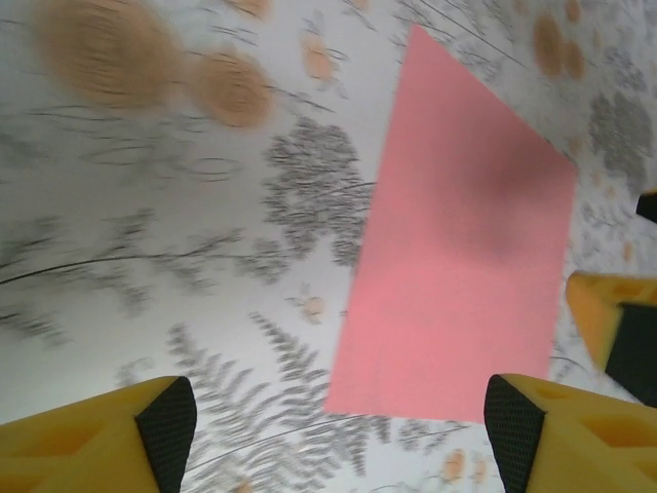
How far apart are the fingertips and the pink paper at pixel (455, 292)?
A) 0.061m
B) 0.148m
C) 0.095m
B) 0.148m
